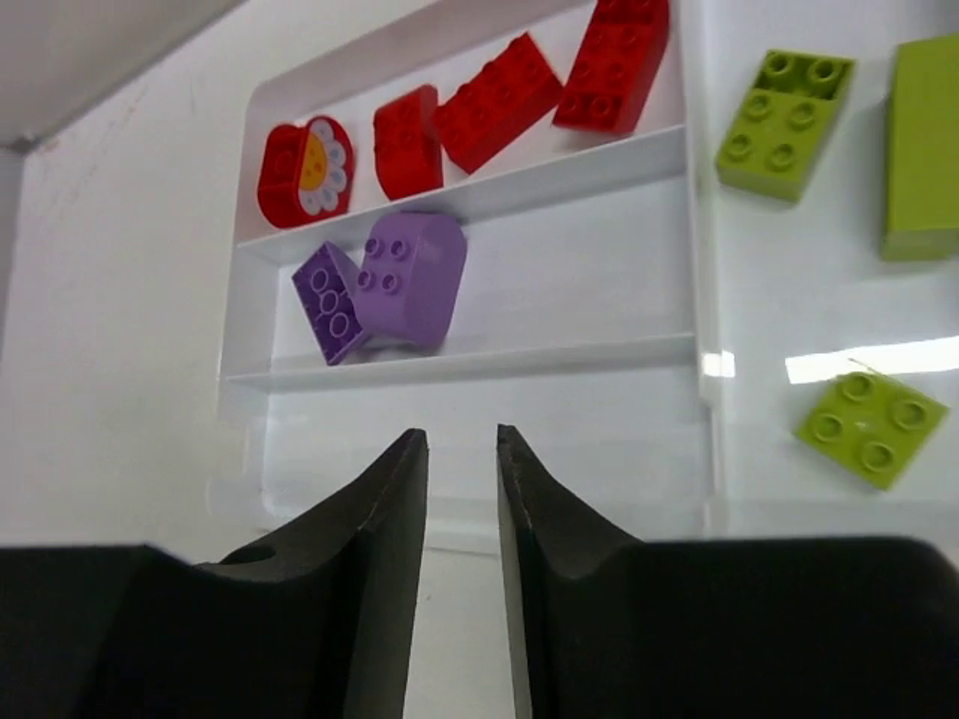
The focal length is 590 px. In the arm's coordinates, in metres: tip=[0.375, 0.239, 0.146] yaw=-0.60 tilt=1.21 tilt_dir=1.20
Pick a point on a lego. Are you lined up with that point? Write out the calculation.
Lego: pixel (770, 150)
Spot straight below the gripper: (614, 473)
Gap right in the image ≈ 0.076 m
Gap up in the image ≈ 0.108 m
Image right, in the arm's axes = (cos(yaw), sin(yaw)) = (cos(-0.60), sin(-0.60)) = (0.825, -0.565)
Image up, in the arm's axes = (-sin(yaw), cos(yaw)) = (0.565, 0.825)
Move = gap right × image right + gap up × image up = 0.076 × (0.825, -0.565) + 0.108 × (0.565, 0.825) = (0.124, 0.046) m
Goal = tip + move = (0.375, 0.239) + (0.124, 0.046) = (0.499, 0.285) m
Distance to move = √(0.124² + 0.046²) = 0.132 m
Lined up (within 0.02 m)? 0.132 ≥ 0.02, so no
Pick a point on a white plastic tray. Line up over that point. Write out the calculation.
White plastic tray: pixel (648, 318)
Spot straight below the gripper: (614, 473)
Gap right in the image ≈ 0.020 m
Gap up in the image ≈ 0.062 m
Image right, in the arm's axes = (cos(yaw), sin(yaw)) = (cos(-0.60), sin(-0.60)) = (0.825, -0.565)
Image up, in the arm's axes = (-sin(yaw), cos(yaw)) = (0.565, 0.825)
Move = gap right × image right + gap up × image up = 0.020 × (0.825, -0.565) + 0.062 × (0.565, 0.825) = (0.052, 0.040) m
Goal = tip + move = (0.375, 0.239) + (0.052, 0.040) = (0.427, 0.279) m
Distance to move = √(0.052² + 0.040²) = 0.066 m
Lined up to begin with (within 0.02 m)? 0.066 ≥ 0.02, so no
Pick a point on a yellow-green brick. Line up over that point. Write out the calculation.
Yellow-green brick: pixel (923, 104)
Spot straight below the gripper: (614, 473)
Gap right in the image ≈ 0.120 m
Gap up in the image ≈ 0.105 m
Image right, in the arm's axes = (cos(yaw), sin(yaw)) = (cos(-0.60), sin(-0.60)) = (0.825, -0.565)
Image up, in the arm's axes = (-sin(yaw), cos(yaw)) = (0.565, 0.825)
Move = gap right × image right + gap up × image up = 0.120 × (0.825, -0.565) + 0.105 × (0.565, 0.825) = (0.158, 0.019) m
Goal = tip + move = (0.375, 0.239) + (0.158, 0.019) = (0.533, 0.258) m
Distance to move = √(0.158² + 0.019²) = 0.159 m
Lined up to begin with (within 0.02 m)? 0.159 ≥ 0.02, so no
